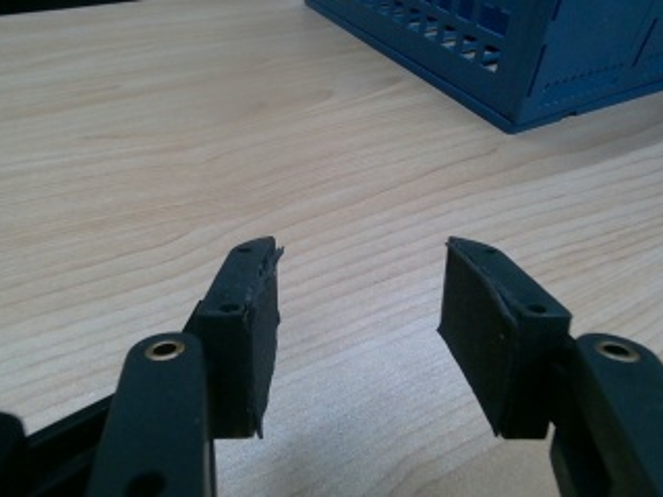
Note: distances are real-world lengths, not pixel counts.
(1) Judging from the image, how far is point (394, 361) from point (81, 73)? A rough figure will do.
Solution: roughly 273 mm
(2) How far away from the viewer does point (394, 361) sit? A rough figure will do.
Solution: 140 mm, roughly.
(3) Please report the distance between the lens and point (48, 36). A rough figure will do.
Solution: 327 mm, roughly.
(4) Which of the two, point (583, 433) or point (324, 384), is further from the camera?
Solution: The farther one is point (324, 384).
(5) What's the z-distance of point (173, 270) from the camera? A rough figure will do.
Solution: 164 mm from the camera.
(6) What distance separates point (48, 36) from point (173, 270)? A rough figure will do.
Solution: It comes to 279 mm.
